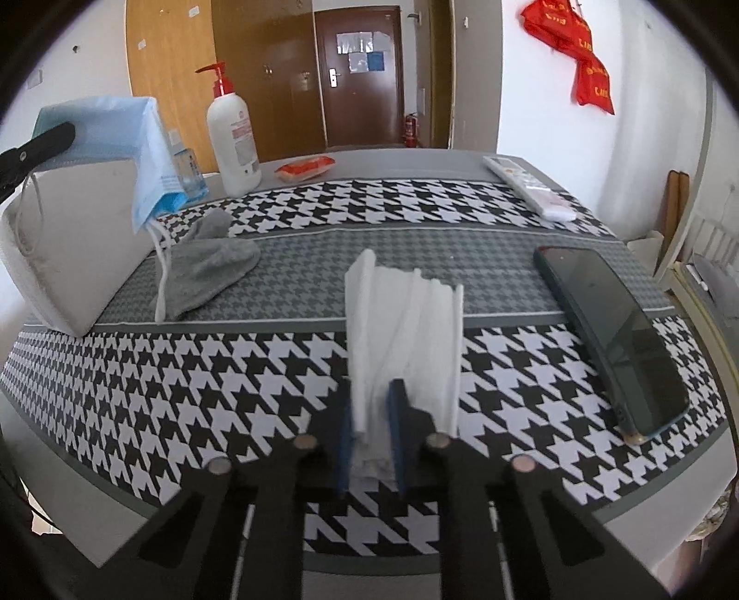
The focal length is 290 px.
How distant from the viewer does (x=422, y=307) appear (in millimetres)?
145

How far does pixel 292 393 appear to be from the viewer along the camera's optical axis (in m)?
0.135

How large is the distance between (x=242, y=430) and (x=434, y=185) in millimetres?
314

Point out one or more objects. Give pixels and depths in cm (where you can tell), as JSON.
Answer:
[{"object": "table", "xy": [185, 369], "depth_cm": 14.7}, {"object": "foam box", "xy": [79, 259]}, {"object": "folded tissue", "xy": [407, 323], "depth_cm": 13.7}, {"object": "mask", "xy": [116, 139]}]

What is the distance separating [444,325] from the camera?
142 millimetres

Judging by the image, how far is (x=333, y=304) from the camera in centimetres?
17.8

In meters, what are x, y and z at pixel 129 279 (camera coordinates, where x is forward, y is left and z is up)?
(0.227, 0.266, 0.038)

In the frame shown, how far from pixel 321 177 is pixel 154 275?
24.1cm

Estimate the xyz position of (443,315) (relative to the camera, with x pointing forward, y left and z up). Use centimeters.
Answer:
(14.5, -3.8, -0.1)

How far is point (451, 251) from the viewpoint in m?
0.210

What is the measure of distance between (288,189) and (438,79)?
99.54 inches

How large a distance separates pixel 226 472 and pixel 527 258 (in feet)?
0.774

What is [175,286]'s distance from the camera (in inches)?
7.06

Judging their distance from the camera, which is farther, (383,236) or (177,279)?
(383,236)

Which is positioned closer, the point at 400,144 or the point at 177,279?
the point at 177,279

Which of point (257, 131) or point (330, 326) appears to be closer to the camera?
point (330, 326)

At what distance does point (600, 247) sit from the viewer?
0.709 ft

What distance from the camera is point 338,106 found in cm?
289.0
